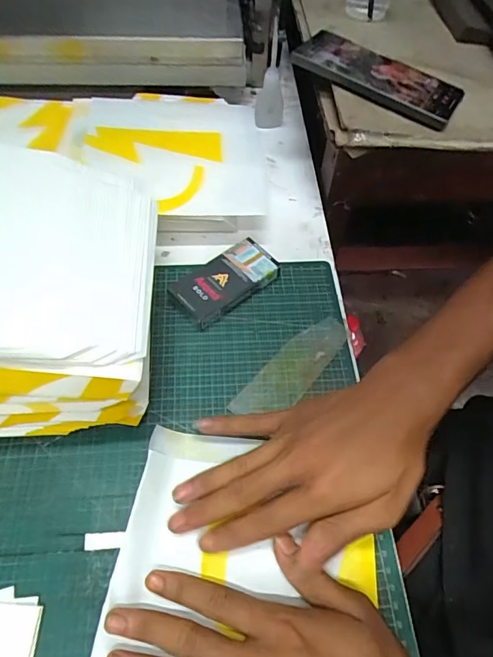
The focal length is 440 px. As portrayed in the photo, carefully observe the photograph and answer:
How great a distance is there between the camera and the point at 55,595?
0.276m

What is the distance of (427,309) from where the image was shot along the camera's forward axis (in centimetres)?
119.7

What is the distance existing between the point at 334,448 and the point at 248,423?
0.067m

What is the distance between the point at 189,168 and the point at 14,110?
26.6cm

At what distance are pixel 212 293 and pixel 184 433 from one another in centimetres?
12.5

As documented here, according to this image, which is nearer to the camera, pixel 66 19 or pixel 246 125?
pixel 246 125

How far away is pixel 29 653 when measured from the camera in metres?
0.258

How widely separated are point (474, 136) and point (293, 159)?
0.645 feet

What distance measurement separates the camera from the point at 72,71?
1.771ft

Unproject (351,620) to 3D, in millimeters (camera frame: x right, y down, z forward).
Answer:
(60, 166, 250)

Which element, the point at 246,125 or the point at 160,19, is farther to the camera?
the point at 160,19

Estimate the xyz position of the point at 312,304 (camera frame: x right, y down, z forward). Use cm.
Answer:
(6.1, -2.2, 40.6)

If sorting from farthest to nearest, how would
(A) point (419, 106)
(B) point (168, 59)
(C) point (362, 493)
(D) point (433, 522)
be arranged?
(B) point (168, 59), (A) point (419, 106), (D) point (433, 522), (C) point (362, 493)

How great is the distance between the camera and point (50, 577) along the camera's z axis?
0.924 ft

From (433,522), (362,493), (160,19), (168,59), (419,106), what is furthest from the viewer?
(160,19)

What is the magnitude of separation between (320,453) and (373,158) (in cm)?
28.2

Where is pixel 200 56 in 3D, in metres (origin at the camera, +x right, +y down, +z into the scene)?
(-0.054, -0.317, 0.512)

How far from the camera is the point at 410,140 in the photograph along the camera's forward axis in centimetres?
40.3

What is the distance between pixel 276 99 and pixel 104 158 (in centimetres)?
23.6

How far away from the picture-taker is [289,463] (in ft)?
0.929

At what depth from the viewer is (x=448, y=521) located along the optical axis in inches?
14.41

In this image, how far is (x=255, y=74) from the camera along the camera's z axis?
60.6 cm

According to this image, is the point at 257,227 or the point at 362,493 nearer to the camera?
the point at 362,493
